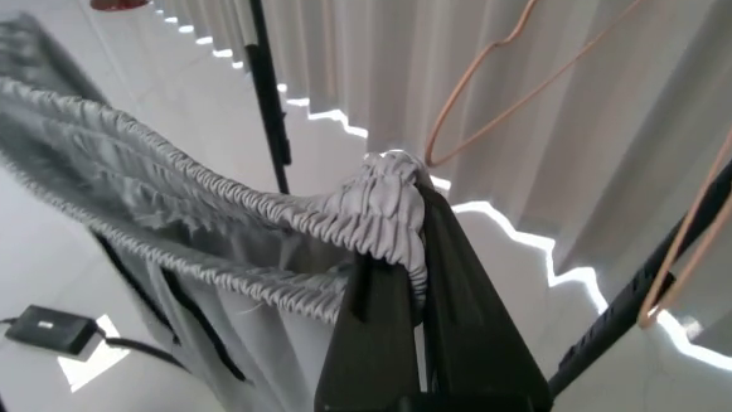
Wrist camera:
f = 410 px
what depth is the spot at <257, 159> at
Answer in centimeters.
167.7
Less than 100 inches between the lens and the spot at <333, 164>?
Yes.
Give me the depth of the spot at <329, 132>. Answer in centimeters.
179.2
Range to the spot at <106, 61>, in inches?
87.9
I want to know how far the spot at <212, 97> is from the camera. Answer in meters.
1.986
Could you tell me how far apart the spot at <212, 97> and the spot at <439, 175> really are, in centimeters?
120.0
